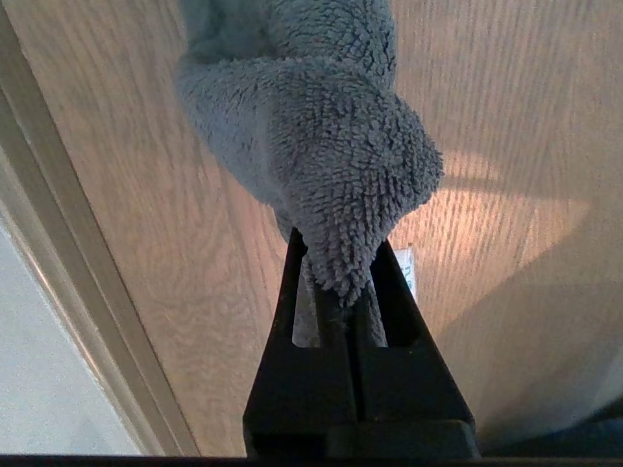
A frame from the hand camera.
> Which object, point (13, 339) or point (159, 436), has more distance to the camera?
Farther: point (159, 436)
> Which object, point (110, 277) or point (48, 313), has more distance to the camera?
Farther: point (110, 277)
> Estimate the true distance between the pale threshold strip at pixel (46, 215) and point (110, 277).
94 mm
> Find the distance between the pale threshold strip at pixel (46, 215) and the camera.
The depth is 288 mm.
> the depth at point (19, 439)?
Roughly 278 mm.
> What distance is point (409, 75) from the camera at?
The depth is 286 mm.
